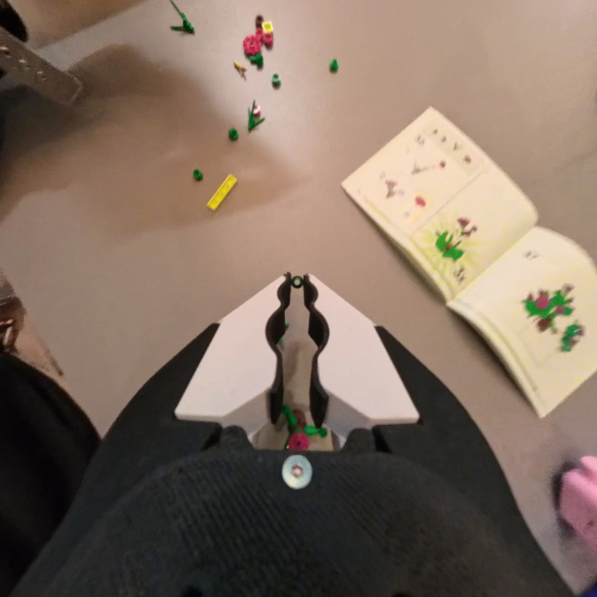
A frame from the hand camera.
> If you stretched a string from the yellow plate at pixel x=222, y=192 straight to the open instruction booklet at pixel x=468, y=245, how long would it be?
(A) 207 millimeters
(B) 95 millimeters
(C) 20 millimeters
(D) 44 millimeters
A
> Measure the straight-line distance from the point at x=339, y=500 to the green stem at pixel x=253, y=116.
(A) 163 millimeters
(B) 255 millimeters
B
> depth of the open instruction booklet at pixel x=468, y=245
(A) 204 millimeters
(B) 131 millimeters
A
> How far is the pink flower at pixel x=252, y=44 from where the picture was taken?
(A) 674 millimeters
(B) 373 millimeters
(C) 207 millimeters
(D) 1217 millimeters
C
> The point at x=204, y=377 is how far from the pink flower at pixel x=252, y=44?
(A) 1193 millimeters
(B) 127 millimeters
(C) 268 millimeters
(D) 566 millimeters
C
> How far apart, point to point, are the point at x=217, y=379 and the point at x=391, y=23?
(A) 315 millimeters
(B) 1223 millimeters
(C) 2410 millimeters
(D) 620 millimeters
A
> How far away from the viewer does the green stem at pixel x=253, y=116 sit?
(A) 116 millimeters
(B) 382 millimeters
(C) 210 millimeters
C
